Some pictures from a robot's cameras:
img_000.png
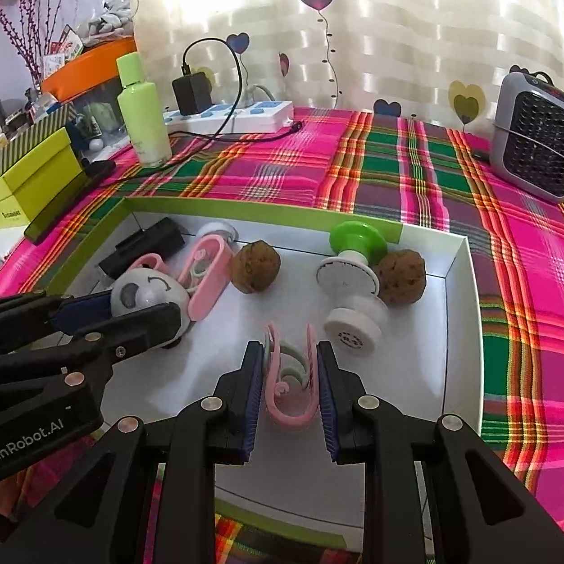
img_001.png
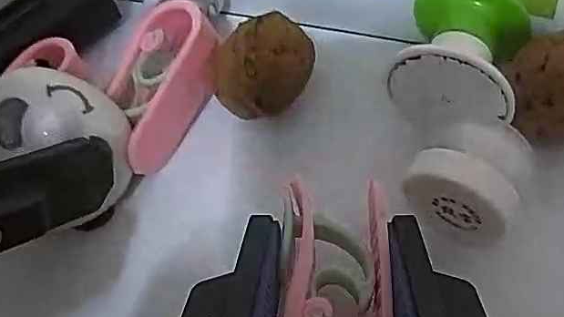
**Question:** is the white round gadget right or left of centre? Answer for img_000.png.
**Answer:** left

